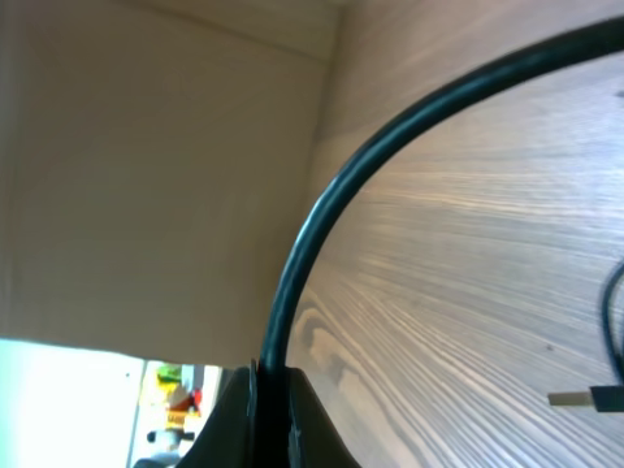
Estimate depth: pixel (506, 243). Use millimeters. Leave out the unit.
367
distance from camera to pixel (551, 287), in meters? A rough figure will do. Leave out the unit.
0.32
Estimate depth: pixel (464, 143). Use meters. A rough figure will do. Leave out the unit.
0.44
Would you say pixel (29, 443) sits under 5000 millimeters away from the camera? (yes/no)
yes
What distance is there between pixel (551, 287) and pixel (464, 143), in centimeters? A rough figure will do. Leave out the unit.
18
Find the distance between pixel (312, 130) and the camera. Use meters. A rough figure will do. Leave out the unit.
0.88
